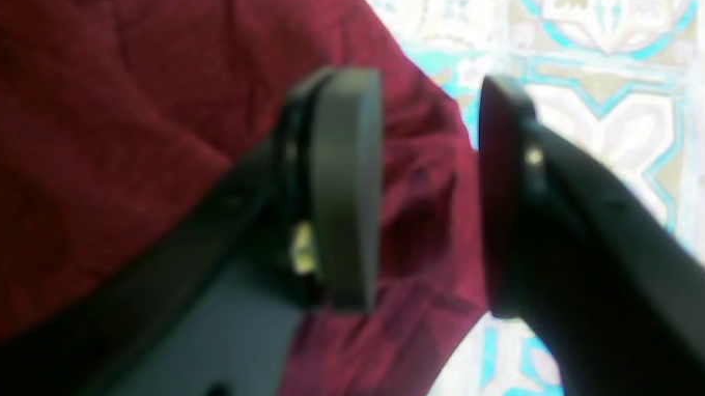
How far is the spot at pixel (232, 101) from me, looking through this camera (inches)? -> 8in
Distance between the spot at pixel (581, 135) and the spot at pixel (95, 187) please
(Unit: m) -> 0.17m
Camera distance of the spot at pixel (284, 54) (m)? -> 0.20m
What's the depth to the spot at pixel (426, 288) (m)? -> 0.19m
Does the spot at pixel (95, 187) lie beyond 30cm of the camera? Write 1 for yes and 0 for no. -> 0
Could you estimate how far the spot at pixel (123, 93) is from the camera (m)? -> 0.19m
